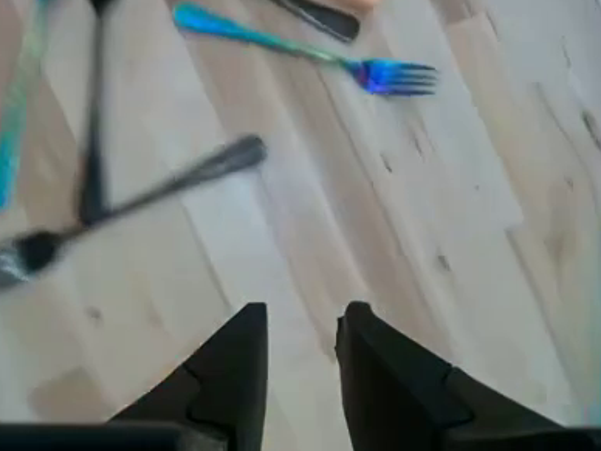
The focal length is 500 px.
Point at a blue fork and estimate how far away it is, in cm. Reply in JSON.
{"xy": [389, 76], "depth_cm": 34.0}
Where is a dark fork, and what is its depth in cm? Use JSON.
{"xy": [6, 265], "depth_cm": 29.8}
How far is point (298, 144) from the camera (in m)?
0.335
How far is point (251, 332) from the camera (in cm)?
8.8
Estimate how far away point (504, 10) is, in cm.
36.8
